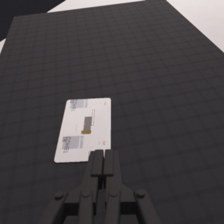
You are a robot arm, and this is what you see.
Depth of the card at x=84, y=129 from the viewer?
Estimated at 21.6 cm.
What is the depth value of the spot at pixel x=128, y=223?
15.2 cm or so.
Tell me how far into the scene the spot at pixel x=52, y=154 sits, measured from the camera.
Approximately 19.8 cm.
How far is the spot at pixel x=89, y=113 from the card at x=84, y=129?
Somewhere around 2.4 cm.
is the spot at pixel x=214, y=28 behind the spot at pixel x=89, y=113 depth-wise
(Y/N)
Y
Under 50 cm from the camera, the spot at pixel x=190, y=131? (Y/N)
Y
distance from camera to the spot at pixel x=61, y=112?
About 23.7 cm.
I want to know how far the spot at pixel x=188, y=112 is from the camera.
Maybe 22.5 cm.
